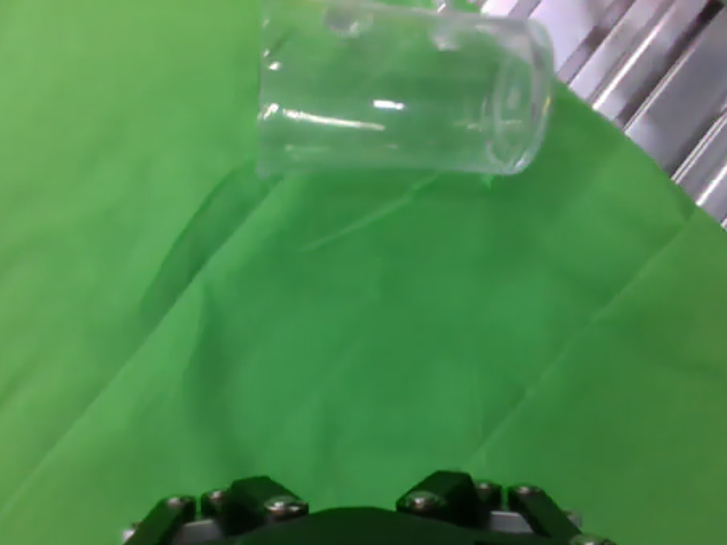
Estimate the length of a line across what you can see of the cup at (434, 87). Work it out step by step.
Actual size ≈ 14.3 cm
Opposite edges: (261, 87), (550, 87)
Size in pixels = 550 - 261 = 289 px
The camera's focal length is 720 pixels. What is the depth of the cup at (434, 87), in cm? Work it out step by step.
Distance from the camera = focal length · actual size / size in pixels = 720 · 14.3 / 289 = 35.6 cm
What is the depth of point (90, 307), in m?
0.36
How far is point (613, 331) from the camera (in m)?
0.39
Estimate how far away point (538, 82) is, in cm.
36.2
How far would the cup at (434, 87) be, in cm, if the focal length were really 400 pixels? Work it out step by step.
Distance from the camera = focal length · actual size / size in pixels = 400 · 14.3 / 289 = 19.8 cm
